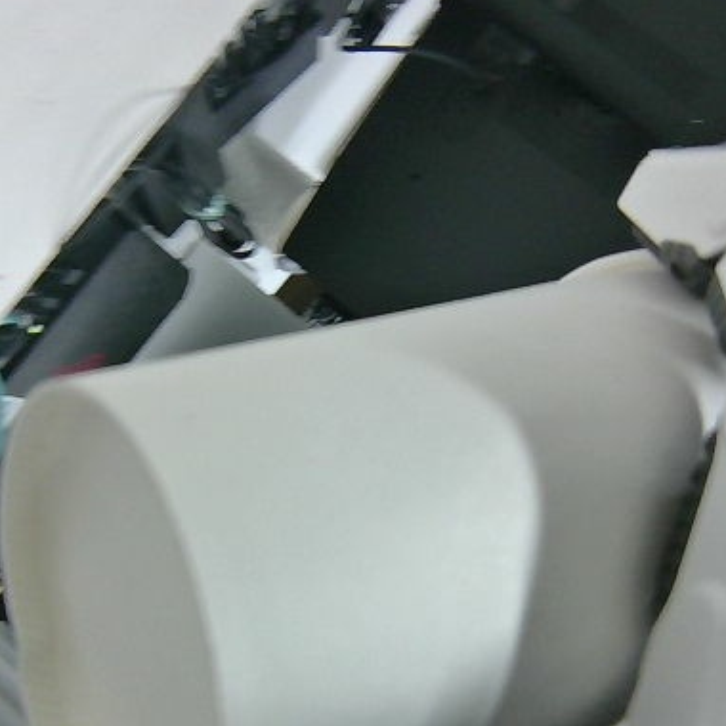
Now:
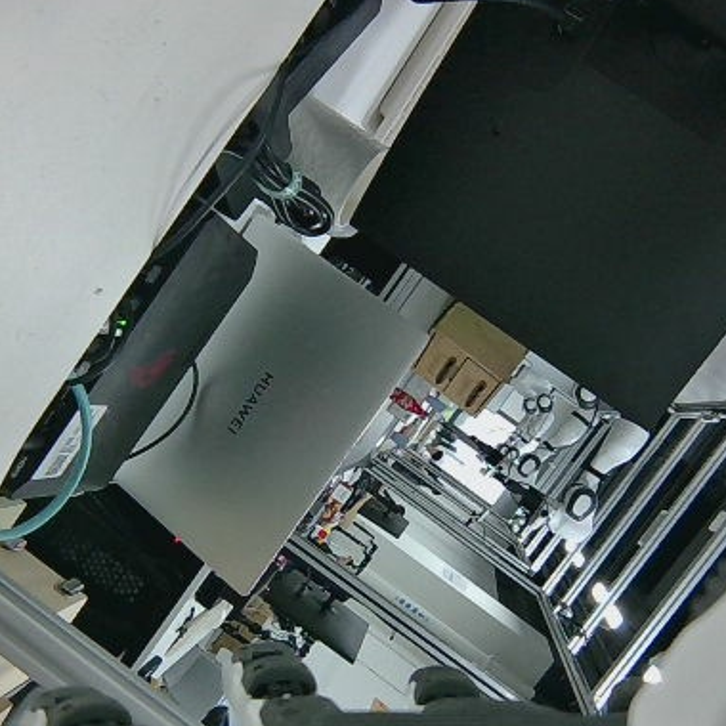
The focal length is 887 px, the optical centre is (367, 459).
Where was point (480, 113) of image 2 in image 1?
[402, 157]
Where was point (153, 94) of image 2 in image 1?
[45, 100]
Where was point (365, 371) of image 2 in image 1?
hidden
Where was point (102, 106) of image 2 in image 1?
out of view
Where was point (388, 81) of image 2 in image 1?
[345, 129]
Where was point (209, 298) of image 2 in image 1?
[138, 310]
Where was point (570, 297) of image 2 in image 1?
hidden
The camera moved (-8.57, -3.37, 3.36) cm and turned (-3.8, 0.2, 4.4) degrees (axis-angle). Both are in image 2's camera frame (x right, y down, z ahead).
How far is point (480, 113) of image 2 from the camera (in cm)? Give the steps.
Same point in image 1: (402, 157)
Lens distortion: small
Corrected for the turn = (402, 157) rotated by (3.8, -0.2, -4.4) degrees = (374, 88)
Shift in x = 374 - 480 = -106 px
Pixels from centre = 374 - 367 = 7 px
Depth = (focal length × move right - pixels from centre × move ahead) / shift = (887 × (-8.57) - 7 × 3.36) / (-106) = (-7601.59 - 23.52) / (-106) = -7625.11 / (-106) = 71.9 cm
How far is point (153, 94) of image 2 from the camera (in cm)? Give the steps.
Same point in image 1: (45, 100)
Lens distortion: small
Corrected for the turn = (45, 100) rotated by (3.8, -0.2, -4.4) degrees = (2, 56)
Shift in x = 2 - 153 = -151 px
Pixels from centre = 2 - 367 = -365 px
Depth = (focal length × move right - pixels from centre × move ahead) / shift = (887 × (-8.57) - (-365) × 3.36) / (-151) = (-7601.59 - (-1226.4)) / (-151) = -6375.19 / (-151) = 42.2 cm
